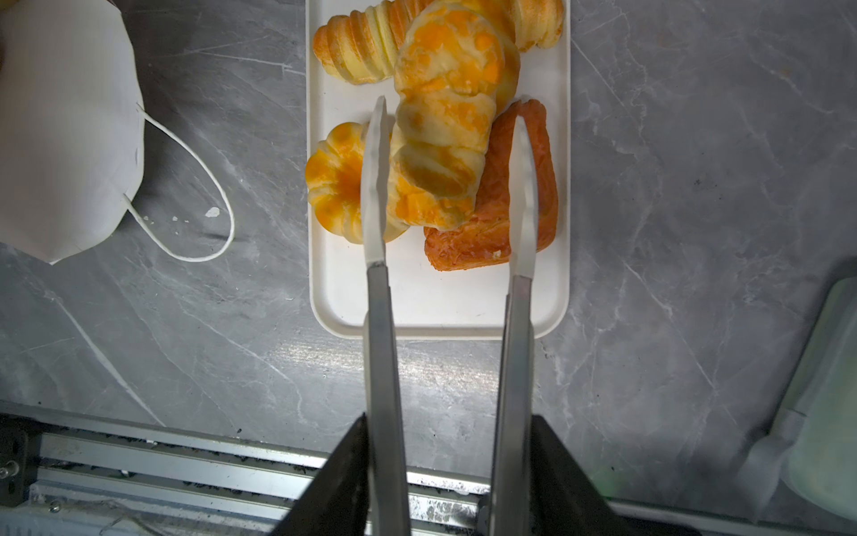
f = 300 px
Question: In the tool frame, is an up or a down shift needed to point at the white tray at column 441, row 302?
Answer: down

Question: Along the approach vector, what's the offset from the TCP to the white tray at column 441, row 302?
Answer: approx. 15.9 cm

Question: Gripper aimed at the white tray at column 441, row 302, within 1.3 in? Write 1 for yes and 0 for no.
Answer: 0

